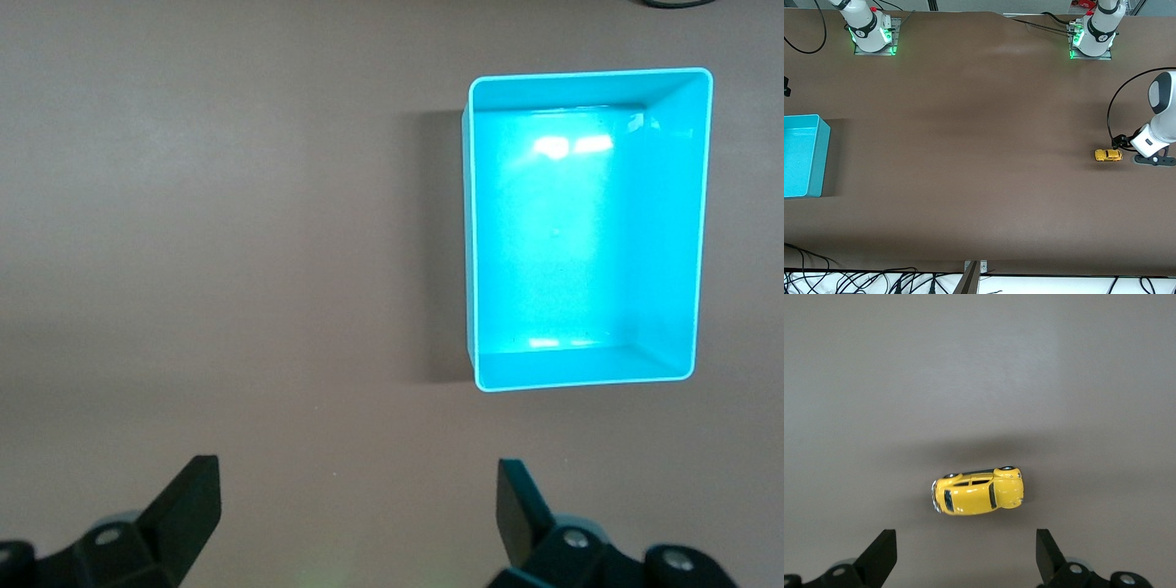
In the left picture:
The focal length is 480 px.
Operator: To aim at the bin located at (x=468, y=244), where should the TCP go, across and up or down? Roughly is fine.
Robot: The offset is 4 inches right and 3 inches up.
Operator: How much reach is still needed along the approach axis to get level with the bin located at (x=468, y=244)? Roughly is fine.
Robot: Around 16 inches forward.
